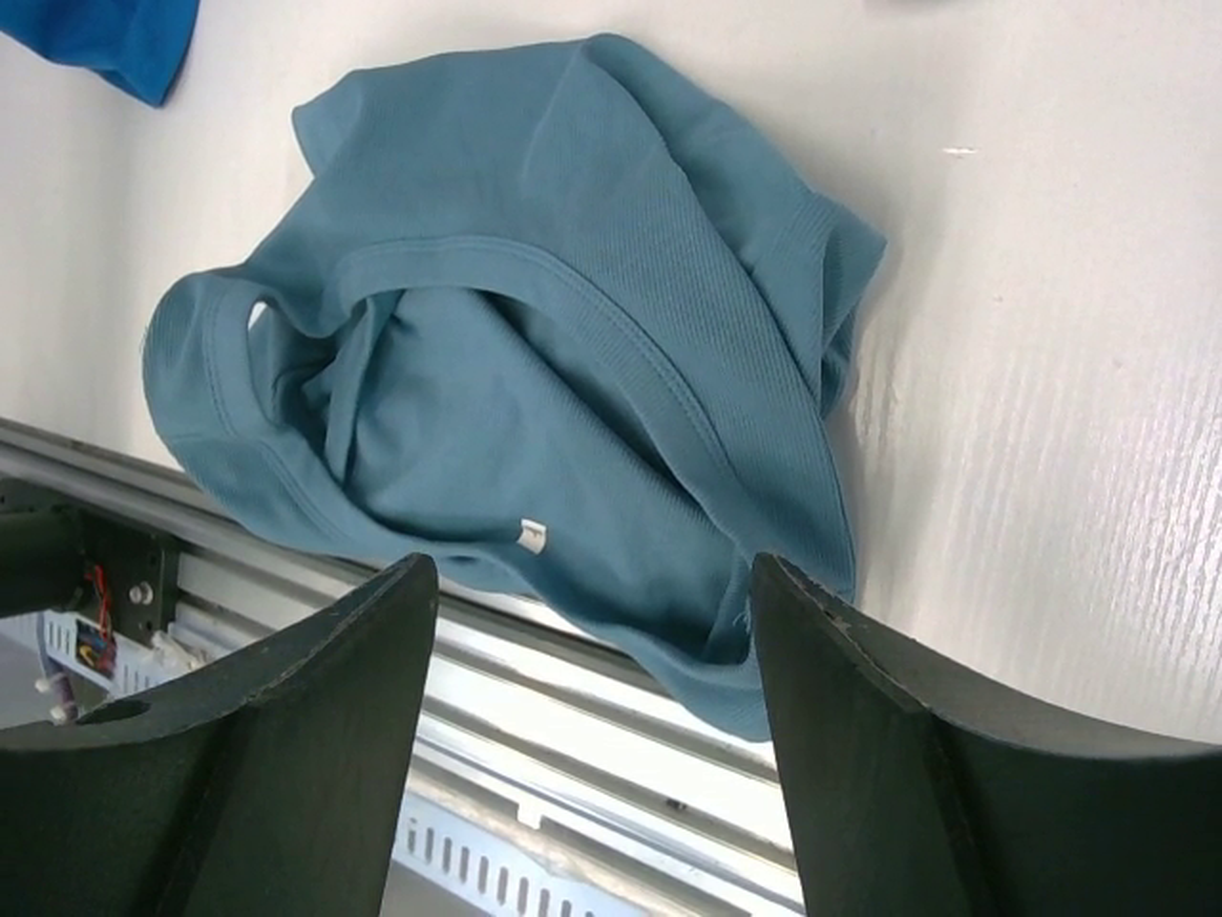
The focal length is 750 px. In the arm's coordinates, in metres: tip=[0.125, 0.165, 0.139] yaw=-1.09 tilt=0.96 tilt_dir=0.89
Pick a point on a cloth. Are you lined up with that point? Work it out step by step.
Cloth: at (541, 362)
Where the gripper would land if lowered vertically: (749, 523)
Error right in the picture ≈ -0.076 m
Error up in the picture ≈ 0.054 m
Picture right, in the arm's axes = (cos(yaw), sin(yaw)) = (cos(-1.09), sin(-1.09)) = (0.462, -0.887)
Picture up, in the arm's axes = (-sin(yaw), cos(yaw)) = (0.887, 0.462)
Move = error right × picture right + error up × picture up = -0.076 × (0.462, -0.887) + 0.054 × (0.887, 0.462) = (0.013, 0.092) m
Target = tip + move = (0.125, 0.165) + (0.013, 0.092) = (0.138, 0.257) m
Length of the move = √(0.013² + 0.092²) = 0.093 m
Lined up (within 0.02 m)? 0.093 ≥ 0.02, so no
